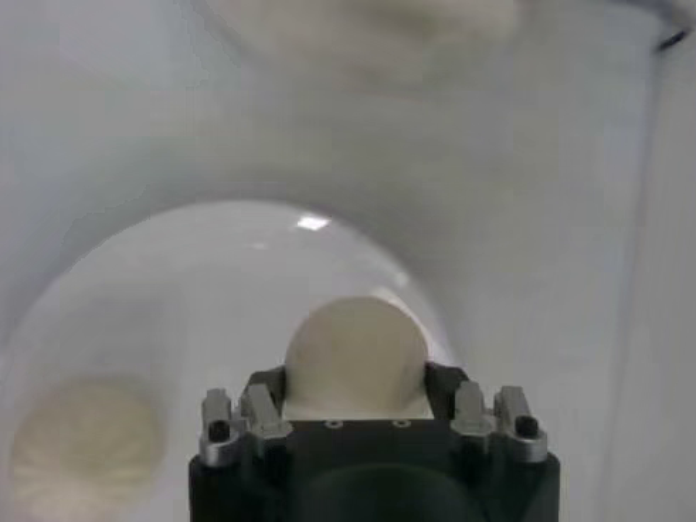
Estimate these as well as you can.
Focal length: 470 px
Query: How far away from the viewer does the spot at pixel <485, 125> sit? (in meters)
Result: Looks like 0.388 meters.
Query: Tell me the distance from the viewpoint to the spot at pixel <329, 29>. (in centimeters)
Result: The depth is 34.6 centimeters.
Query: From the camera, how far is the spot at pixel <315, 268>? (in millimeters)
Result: Close to 328 millimeters.
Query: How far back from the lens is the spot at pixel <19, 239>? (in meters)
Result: Somewhere near 0.290 meters.
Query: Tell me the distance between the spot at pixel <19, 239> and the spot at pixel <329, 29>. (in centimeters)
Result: 25.7 centimeters
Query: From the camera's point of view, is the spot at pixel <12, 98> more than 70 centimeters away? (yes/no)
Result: no
